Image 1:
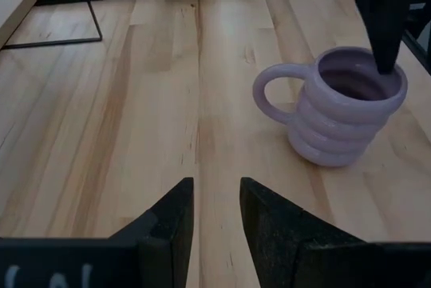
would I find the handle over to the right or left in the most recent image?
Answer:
right
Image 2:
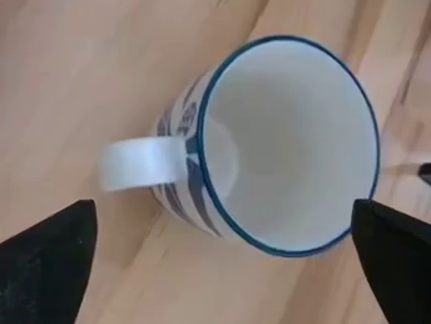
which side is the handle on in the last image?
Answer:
left
